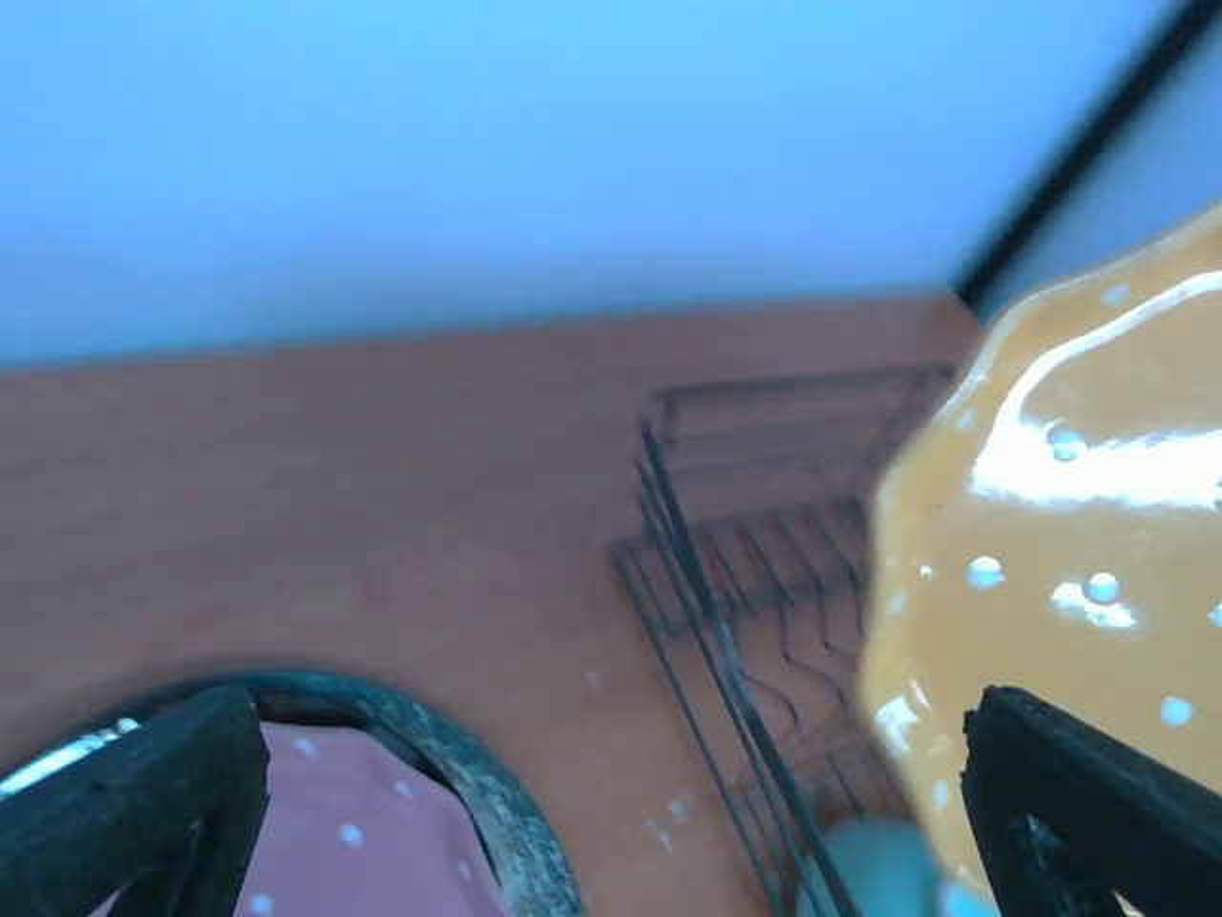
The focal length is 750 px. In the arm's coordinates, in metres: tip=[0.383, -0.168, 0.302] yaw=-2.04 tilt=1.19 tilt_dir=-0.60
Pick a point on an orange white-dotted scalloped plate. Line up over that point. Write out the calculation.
Orange white-dotted scalloped plate: pixel (1051, 520)
Spot straight below the gripper: below the image
Gap right in the image ~ 0.110 m
Gap up in the image ~ 0.068 m
Image right, in the arm's axes = (cos(yaw), sin(yaw)) = (cos(-2.04), sin(-2.04)) = (-0.452, -0.892)
Image up, in the arm's axes = (-sin(yaw), cos(yaw)) = (0.892, -0.452)
Move = gap right * image right + gap up * image up = 0.110 * (-0.452, -0.892) + 0.068 * (0.892, -0.452) = (0.011, -0.129) m
New position = tip + move = (0.383, -0.168) + (0.011, -0.129) = (0.394, -0.297) m
Length of the move = sqrt(0.011**2 + (-0.129)**2) = 0.129 m
Lined up to begin with (within 0.02 m)? 0.129 >= 0.02, so no
